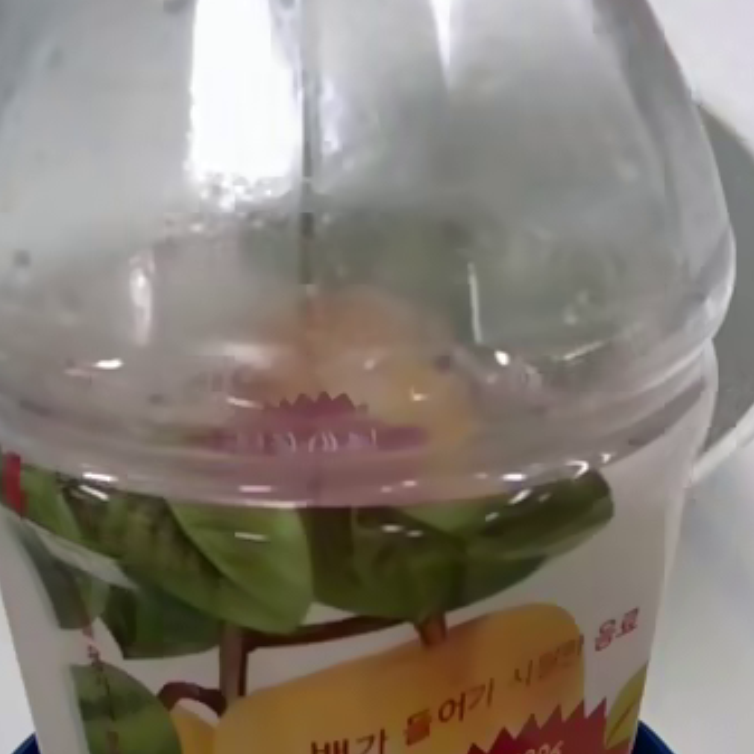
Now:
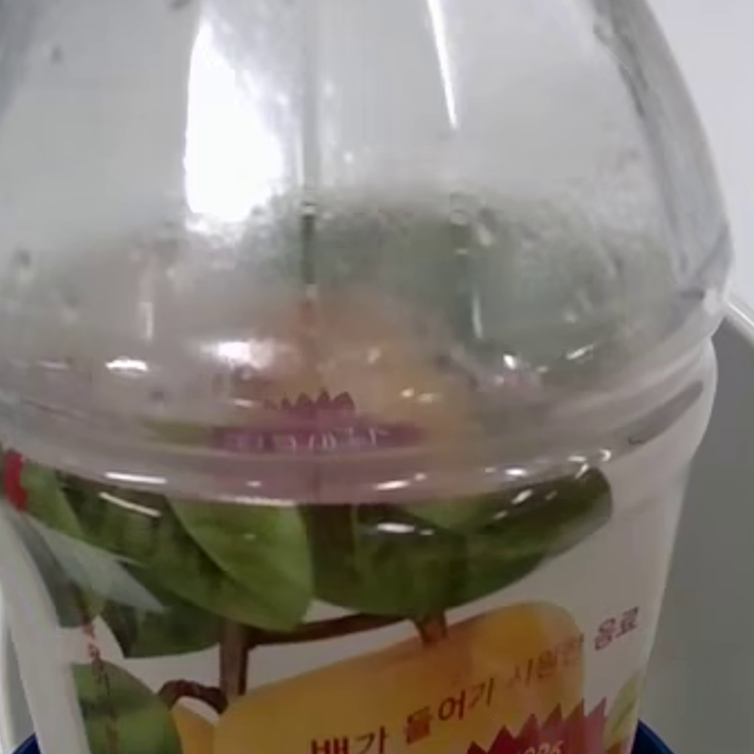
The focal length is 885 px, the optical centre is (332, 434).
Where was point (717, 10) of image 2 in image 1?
[718, 16]
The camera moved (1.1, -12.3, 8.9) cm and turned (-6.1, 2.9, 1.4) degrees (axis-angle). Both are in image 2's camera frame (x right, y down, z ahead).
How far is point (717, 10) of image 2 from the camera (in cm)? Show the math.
Same point in image 1: (718, 16)
Lens distortion: too large to triangulate
Estimated depth ≈ 52.5 cm
